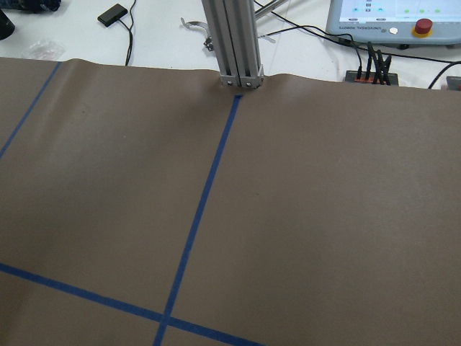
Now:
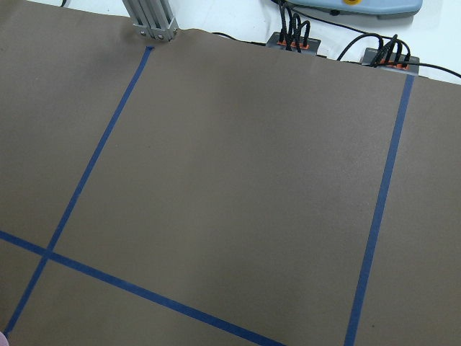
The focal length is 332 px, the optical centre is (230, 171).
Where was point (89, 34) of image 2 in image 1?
[172, 89]
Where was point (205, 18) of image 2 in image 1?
[271, 64]
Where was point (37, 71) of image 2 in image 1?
[124, 128]
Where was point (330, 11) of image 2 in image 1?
[400, 46]
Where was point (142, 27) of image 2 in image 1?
[230, 77]
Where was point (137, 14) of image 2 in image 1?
[228, 65]
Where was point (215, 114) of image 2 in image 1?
[320, 155]
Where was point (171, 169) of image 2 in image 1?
[285, 215]
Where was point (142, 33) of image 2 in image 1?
[229, 83]
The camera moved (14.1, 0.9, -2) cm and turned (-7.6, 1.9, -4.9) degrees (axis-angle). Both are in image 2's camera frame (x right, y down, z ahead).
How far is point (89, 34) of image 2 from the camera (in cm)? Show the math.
In image 1: (172, 89)
Lens distortion: small
Without the rotation = (172, 89) rotated by (7.6, -1.9, 4.9) degrees = (167, 34)
Parallax in x = 167 − 89 = 78 px
Pixels from centre = 167 − 230 = -63 px
Depth = (focal length × move right − pixels from centre × move ahead) ÷ parallax = (332 × 14.1 − (-63) × (-2)) ÷ 78 = (4681.2 − 126) ÷ 78 = 4555.2 ÷ 78 = 58.4 cm
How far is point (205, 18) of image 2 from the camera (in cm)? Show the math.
In image 1: (271, 64)
Lens distortion: small
Without the rotation = (271, 64) rotated by (7.6, -1.9, 4.9) degrees = (273, 17)
Parallax in x = 273 − 205 = 68 px
Pixels from centre = 273 − 230 = 43 px
Depth = (focal length × move right − pixels from centre × move ahead) ÷ parallax = (332 × 14.1 − 43 × (-2)) ÷ 68 = (4681.2 − (-86)) ÷ 68 = 4767.2 ÷ 68 = 70.1 cm
